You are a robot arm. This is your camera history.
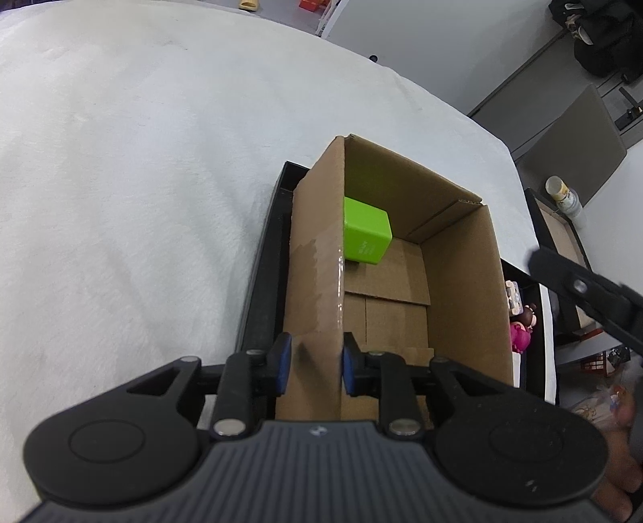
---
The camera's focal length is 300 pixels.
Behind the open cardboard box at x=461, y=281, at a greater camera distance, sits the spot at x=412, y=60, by 0.958 metres.
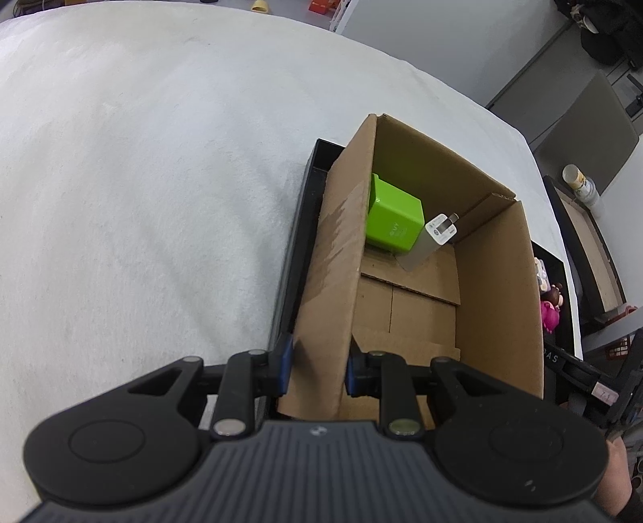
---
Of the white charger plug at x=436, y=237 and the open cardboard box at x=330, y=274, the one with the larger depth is the white charger plug.
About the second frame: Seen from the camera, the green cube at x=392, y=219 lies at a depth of 0.215 metres.
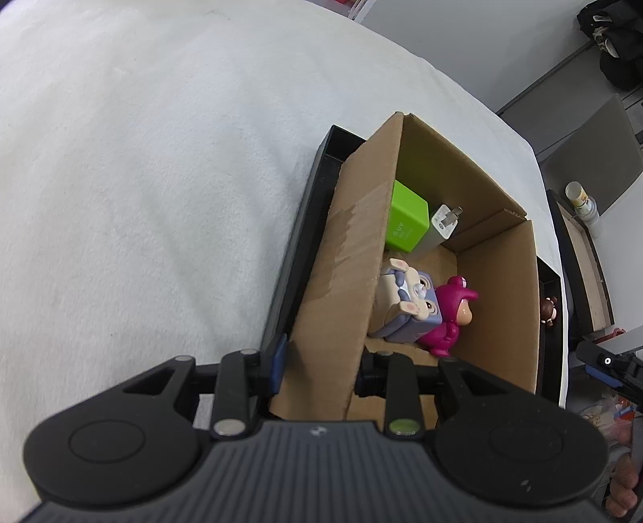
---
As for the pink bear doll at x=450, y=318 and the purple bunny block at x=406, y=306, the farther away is the pink bear doll.
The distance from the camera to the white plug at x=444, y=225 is 0.225 metres.
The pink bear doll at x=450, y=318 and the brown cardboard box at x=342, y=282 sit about 0.128 metres from each other.
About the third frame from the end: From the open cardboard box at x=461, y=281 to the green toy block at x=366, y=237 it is 0.100 metres.
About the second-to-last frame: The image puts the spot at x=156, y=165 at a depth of 0.228 metres.
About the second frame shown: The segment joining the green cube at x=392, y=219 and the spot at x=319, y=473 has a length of 0.193 metres.
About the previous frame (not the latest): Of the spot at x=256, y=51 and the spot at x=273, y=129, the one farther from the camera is the spot at x=256, y=51.
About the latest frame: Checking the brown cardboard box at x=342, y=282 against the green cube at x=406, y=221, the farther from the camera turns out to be the green cube.
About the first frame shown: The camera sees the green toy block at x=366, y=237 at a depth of 0.218 metres.
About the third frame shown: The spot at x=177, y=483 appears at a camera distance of 0.042 metres.
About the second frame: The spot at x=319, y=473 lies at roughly 0.045 metres from the camera.
